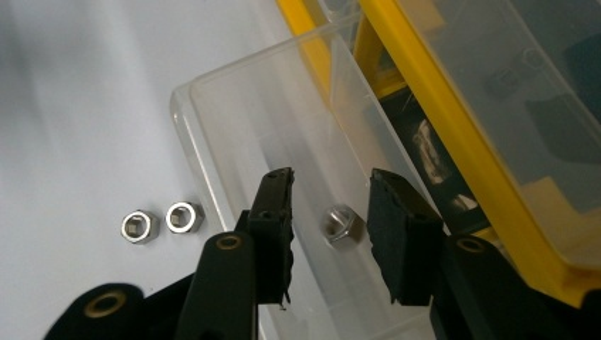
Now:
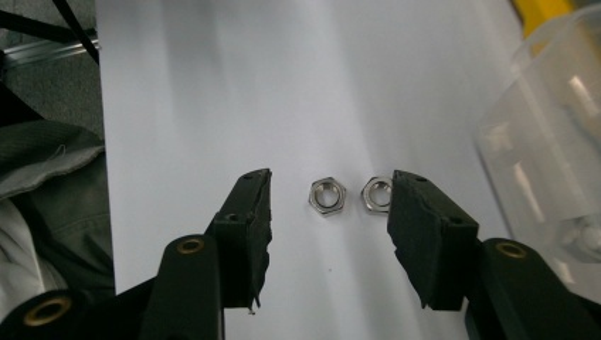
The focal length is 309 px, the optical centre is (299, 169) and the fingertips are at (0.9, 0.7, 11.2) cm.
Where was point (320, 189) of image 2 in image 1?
[132, 221]
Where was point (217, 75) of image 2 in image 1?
[40, 129]
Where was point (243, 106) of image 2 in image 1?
[65, 156]
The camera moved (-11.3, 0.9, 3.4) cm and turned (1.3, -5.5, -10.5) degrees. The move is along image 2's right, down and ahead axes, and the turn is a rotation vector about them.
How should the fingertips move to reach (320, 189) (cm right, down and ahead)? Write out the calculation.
Same point in image 1: (132, 221)
Lens distortion: small
With the camera's turn undone = (132, 221) rotated by (-1.3, 5.5, 10.5) degrees = (161, 198)
Shift in x = 161 - 320 = -159 px
Pixels from centre = 161 - 299 = -138 px
Depth = (focal length · move right - pixels from centre · move ahead) / shift = (309 · (-11.3) - (-138) · 3.4) / (-159) = (-3491.7 - (-469.2)) / (-159) = -3022.5 / (-159) = 19.0 cm
Right of the camera = (x - centre x) · depth / focal length = (320 - 299) · 19.0 / 309 = 1.3 cm
Down from the camera = (y - centre y) · depth / focal length = (189 - 169) · 19.0 / 309 = 1.2 cm
Offset = (right, down, depth) - fingertips = (1.3, 1.2, 19.0) - (0.9, 0.7, 11.2) = (0.4, 0.5, 7.8) cm
Would the fingertips close on that exact spot? no
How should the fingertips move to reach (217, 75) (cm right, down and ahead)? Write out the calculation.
Same point in image 1: (40, 129)
Lens distortion: small
With the camera's turn undone = (40, 129) rotated by (-1.3, 5.5, 10.5) degrees = (97, 98)
Shift in x = 97 - 217 = -120 px
Pixels from centre = 97 - 299 = -202 px
Depth = (focal length · move right - pixels from centre · move ahead) / shift = (309 · (-11.3) - (-202) · 3.4) / (-120) = (-3491.7 - (-686.8)) / (-120) = -2804.9 / (-120) = 23.4 cm
Right of the camera = (x - centre x) · depth / focal length = (217 - 299) · 23.4 / 309 = -6.2 cm
Down from the camera = (y - centre y) · depth / focal length = (75 - 169) · 23.4 / 309 = -7.1 cm
Offset = (right, down, depth) - fingertips = (-6.2, -7.1, 23.4) - (0.9, 0.7, 11.2) = (-7.1, -7.8, 12.2) cm
Would the fingertips close on that exact spot? no
